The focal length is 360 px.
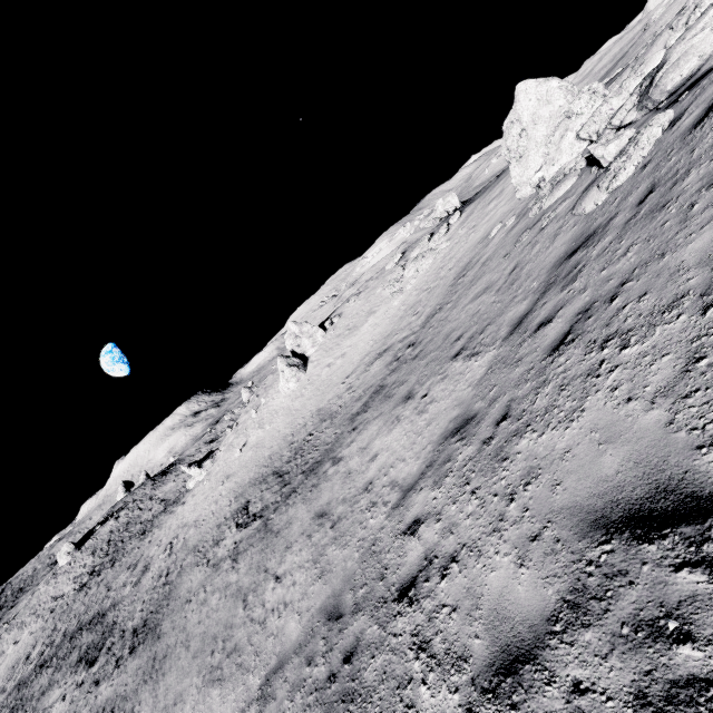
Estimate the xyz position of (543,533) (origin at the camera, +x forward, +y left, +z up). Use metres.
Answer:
(3.56, -1.86, -1.76)

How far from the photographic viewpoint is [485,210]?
749 inches

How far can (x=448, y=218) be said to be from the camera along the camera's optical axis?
26516mm

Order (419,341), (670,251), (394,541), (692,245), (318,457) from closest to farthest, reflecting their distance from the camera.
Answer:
1. (692,245)
2. (670,251)
3. (394,541)
4. (419,341)
5. (318,457)

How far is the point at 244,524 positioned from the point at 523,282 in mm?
16303

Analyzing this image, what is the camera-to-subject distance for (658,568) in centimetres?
248

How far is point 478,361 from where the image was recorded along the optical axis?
803 centimetres

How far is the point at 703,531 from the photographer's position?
93.4 inches

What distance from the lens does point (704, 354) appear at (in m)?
3.09

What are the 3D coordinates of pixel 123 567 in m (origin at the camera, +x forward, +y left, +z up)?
(33.69, 22.05, -19.95)

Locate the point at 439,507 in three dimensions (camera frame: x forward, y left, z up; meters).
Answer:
(5.65, -1.32, -2.39)

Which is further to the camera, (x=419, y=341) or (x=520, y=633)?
(x=419, y=341)

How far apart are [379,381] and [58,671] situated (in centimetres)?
2862

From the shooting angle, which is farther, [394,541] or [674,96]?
[674,96]

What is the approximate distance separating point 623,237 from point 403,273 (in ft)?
67.1

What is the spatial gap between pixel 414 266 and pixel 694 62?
57.8 feet

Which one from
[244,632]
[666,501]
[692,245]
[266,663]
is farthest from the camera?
[244,632]

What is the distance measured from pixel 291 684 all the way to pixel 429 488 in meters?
4.12

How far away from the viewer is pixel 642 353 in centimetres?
373

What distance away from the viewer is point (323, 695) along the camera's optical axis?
17.0 ft

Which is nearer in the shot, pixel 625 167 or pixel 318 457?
pixel 625 167

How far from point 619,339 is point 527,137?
1335 cm

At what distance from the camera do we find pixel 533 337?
6340mm
